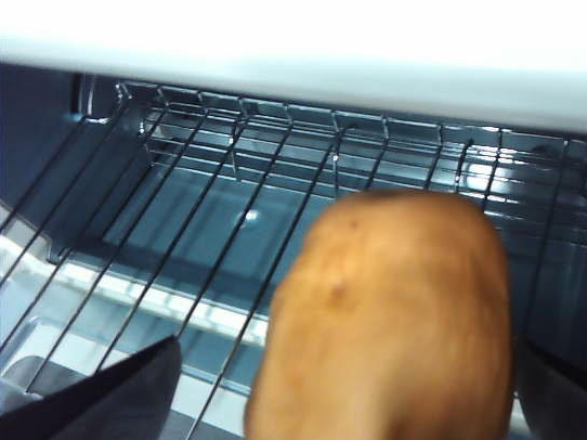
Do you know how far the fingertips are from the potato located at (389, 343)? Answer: 46 mm
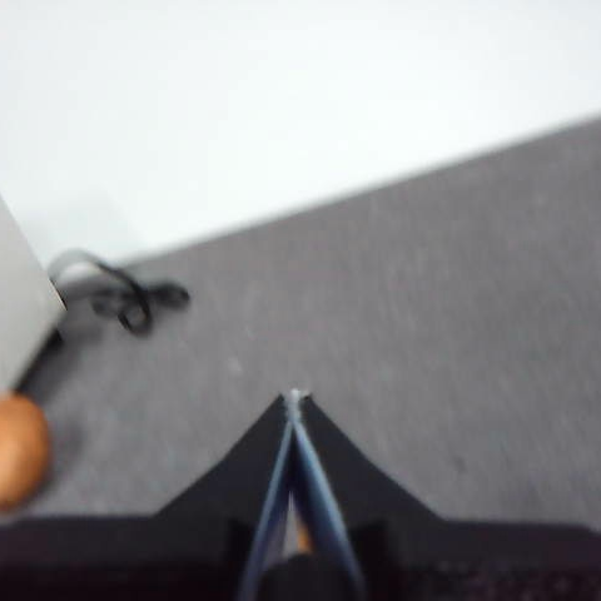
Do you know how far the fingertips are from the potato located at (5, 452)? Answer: 348 mm
